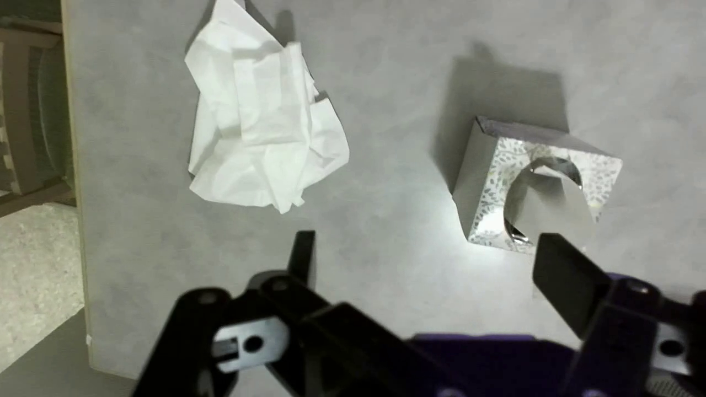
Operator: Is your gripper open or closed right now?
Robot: Open
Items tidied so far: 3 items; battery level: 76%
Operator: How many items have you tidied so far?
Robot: 3 items
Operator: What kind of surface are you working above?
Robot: A grey tabletop
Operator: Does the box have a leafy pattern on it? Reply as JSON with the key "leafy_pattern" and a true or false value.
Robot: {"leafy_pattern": true}
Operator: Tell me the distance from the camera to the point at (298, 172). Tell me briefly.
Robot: 50.6 cm from the camera.
